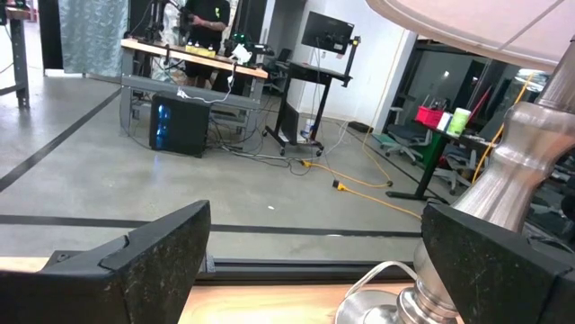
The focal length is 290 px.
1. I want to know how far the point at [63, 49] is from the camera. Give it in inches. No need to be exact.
136 in
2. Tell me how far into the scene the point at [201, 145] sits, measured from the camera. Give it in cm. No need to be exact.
258 cm
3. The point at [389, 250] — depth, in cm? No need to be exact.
191 cm
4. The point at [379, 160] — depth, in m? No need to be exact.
3.76 m
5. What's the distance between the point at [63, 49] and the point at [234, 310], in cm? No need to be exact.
442 cm
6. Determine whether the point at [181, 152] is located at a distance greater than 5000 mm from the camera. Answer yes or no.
no
